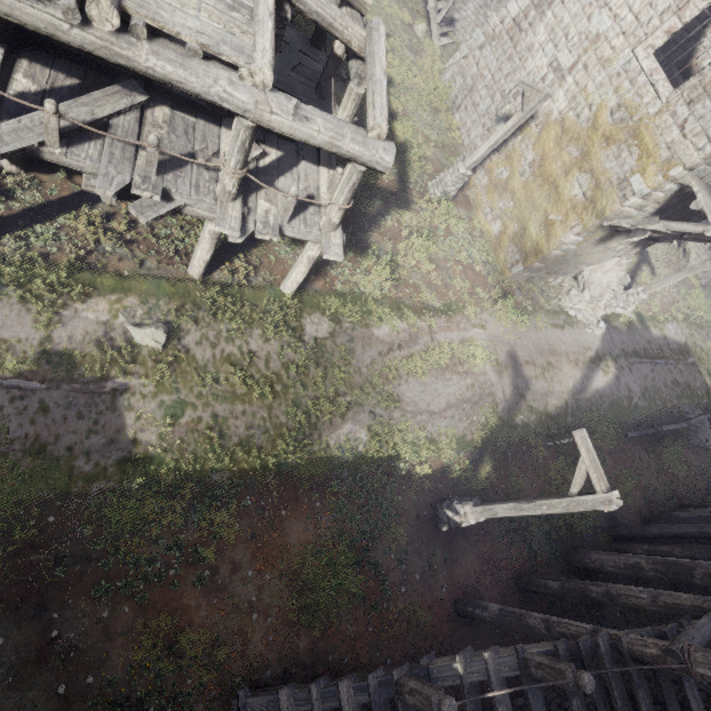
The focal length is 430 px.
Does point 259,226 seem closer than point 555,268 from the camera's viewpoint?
Yes

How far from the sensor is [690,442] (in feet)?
63.1

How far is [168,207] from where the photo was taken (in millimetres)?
8287

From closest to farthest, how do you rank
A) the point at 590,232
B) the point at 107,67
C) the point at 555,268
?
1. the point at 107,67
2. the point at 590,232
3. the point at 555,268

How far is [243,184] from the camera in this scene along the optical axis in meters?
9.31

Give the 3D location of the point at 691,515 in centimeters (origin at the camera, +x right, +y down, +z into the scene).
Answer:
(1148, 546, 1494)

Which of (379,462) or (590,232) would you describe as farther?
(590,232)

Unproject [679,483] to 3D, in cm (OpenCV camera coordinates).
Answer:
(1323, 522, 1783)

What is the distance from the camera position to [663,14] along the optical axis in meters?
12.3

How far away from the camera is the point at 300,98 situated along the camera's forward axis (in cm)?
1128

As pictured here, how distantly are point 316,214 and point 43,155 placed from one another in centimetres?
531

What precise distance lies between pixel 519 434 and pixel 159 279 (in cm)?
1203

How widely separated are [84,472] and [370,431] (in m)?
6.59

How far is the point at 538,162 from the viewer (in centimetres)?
1569

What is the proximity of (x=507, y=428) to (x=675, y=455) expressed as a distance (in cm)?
881

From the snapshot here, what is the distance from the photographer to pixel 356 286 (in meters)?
13.8

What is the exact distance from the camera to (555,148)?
15135 mm

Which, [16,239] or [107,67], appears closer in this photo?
[107,67]

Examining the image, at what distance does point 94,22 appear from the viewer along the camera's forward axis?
5776 millimetres

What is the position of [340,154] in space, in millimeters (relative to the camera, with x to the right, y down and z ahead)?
(-291, -3908, 8201)

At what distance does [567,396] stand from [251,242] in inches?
500

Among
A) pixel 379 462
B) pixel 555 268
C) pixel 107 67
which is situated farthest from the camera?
pixel 555 268

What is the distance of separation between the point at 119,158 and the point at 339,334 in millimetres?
6671
